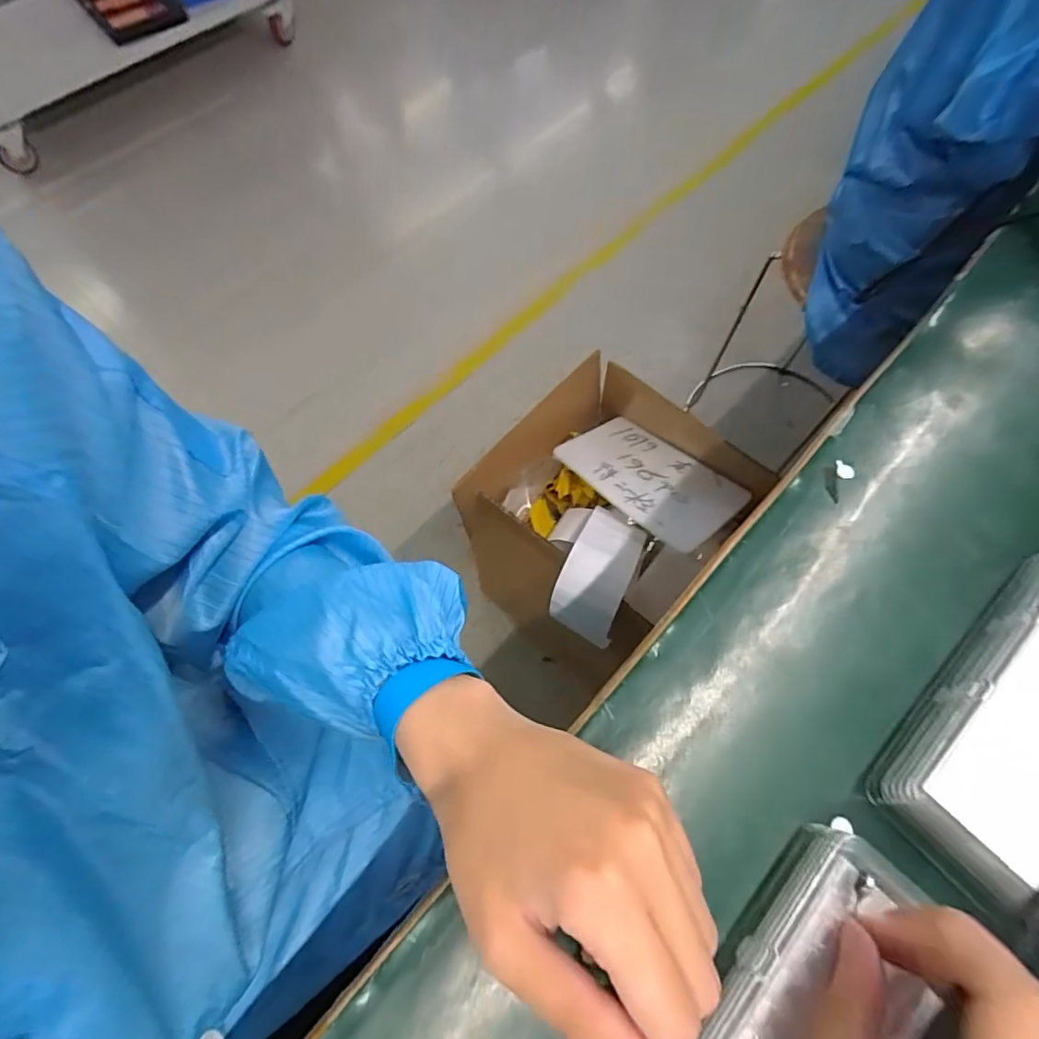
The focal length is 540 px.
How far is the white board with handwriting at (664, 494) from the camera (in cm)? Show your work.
Endpoints: (569, 439), (720, 529)
True size ≈ 25.2 cm
Apparent size = √((720 - 569)² + (529 - 439)²) = 176 px
Depth = focal length × true size / apparent size = 540 × 25.2 / 176 = 77.3 cm
